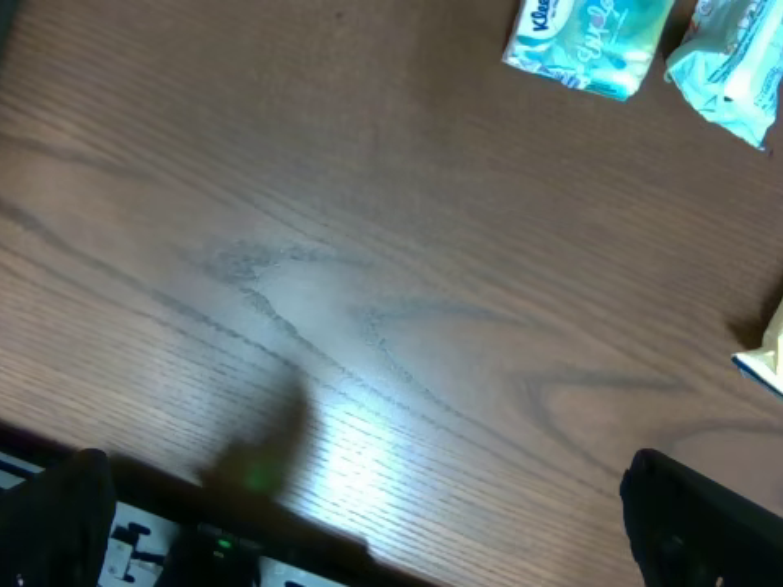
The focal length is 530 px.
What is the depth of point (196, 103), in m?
0.314
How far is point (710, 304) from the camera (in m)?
0.329
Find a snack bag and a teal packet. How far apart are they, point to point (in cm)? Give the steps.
Snack bag: pixel (729, 62), depth ~ 25.8 cm
Teal packet: pixel (584, 41), depth ~ 26.9 cm
Difference across the image ~ 6.9 cm
Depth difference = 26.9 - 25.8 = 1.1 cm
Total distance = sqrt(difference across the image**2 + depth difference**2) = sqrt(6.9**2 + 1.1**2) = 7.0 cm
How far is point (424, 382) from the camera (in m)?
0.344
